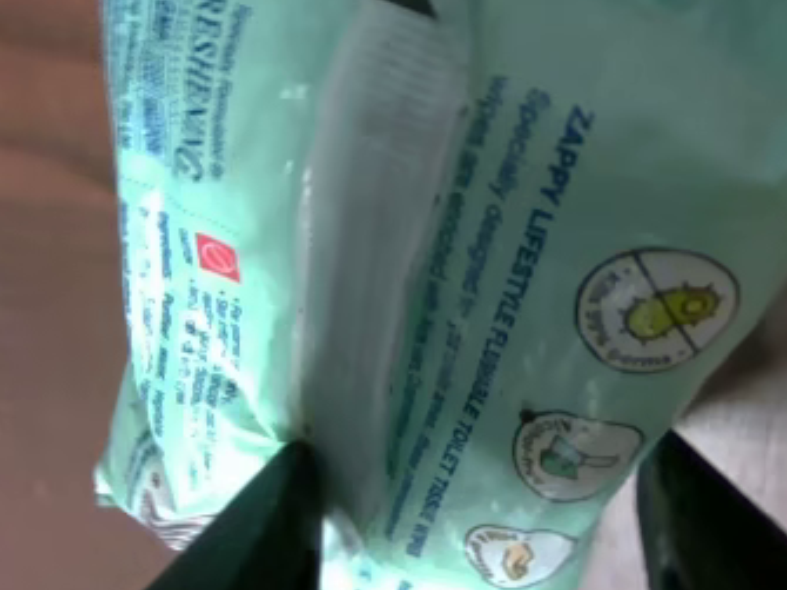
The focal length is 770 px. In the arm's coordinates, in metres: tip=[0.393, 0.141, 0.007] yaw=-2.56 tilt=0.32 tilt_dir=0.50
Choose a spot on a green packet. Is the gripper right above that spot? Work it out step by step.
Green packet: pixel (508, 125)
Going straight down, the gripper lands at: (456, 497)
Error right in the image ≈ 0.007 m
Error up in the image ≈ 0.051 m
Image right, in the arm's axes = (cos(yaw), sin(yaw)) = (cos(-2.56), sin(-2.56)) = (-0.836, -0.549)
Image up, in the arm's axes = (-sin(yaw), cos(yaw)) = (0.549, -0.836)
Move = error right × image right + error up × image up = 0.007 × (-0.836, -0.549) + 0.051 × (0.549, -0.836) = (0.022, -0.046) m
New position = tip + move = (0.393, 0.141) + (0.022, -0.046) = (0.415, 0.095) m
Distance to move = √(0.022² + (-0.046)²) = 0.051 m
Lined up (within 0.02 m)? 0.051 ≥ 0.02, so no
